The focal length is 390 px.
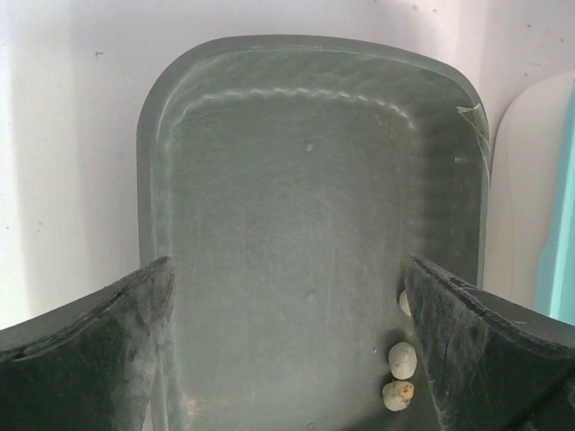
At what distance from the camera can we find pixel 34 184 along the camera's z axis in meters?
0.228

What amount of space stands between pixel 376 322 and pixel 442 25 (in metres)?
0.269

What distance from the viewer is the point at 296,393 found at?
32.4 cm

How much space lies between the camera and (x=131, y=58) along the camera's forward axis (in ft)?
0.791

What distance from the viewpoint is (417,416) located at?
36.5 centimetres

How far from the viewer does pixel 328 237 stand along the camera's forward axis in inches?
12.46

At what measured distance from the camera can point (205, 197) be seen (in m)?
0.270

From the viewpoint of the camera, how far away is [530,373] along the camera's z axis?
0.072 metres

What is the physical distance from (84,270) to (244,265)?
105 millimetres

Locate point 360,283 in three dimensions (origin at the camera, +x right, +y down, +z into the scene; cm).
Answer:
(6.3, 5.8, 33.7)

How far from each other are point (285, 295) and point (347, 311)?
63 mm

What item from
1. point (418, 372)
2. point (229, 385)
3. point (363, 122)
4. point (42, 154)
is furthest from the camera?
point (418, 372)

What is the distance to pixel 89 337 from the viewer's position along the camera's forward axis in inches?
3.48

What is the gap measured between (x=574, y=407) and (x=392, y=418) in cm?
35.3

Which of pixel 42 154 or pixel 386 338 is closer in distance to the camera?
pixel 42 154

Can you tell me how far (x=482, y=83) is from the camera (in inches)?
14.64

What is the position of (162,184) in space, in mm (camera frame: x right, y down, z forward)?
(-79, -20, 252)

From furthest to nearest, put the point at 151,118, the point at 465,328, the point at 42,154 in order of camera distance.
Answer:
the point at 42,154 → the point at 151,118 → the point at 465,328

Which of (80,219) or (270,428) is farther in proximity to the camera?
(270,428)

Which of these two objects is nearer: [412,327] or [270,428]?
[270,428]

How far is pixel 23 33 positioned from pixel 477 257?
340 millimetres

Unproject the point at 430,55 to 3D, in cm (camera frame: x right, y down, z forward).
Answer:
(12.5, -14.0, 34.0)

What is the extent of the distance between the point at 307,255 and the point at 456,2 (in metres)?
0.262
